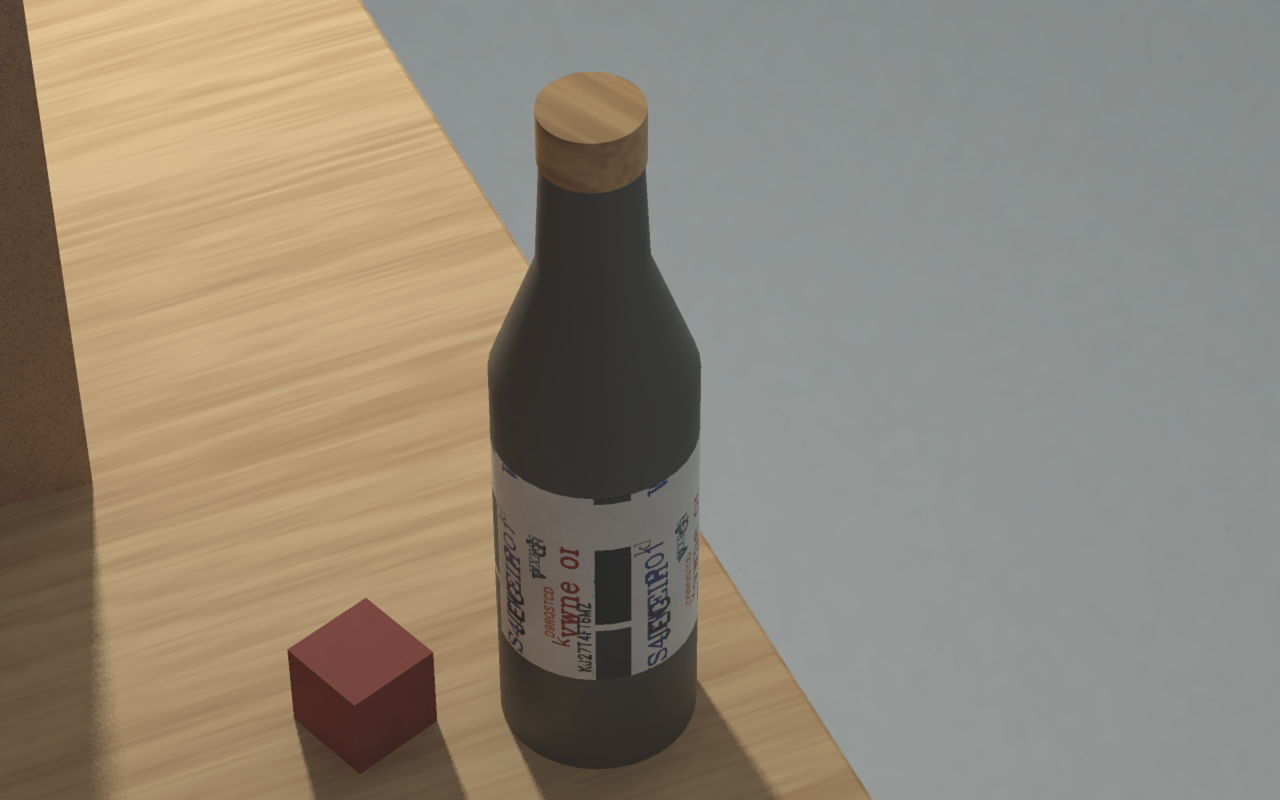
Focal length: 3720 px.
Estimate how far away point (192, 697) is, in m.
1.14
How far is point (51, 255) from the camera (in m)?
1.14
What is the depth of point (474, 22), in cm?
240.5
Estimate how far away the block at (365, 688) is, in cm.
111.9
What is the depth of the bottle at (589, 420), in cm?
103.2
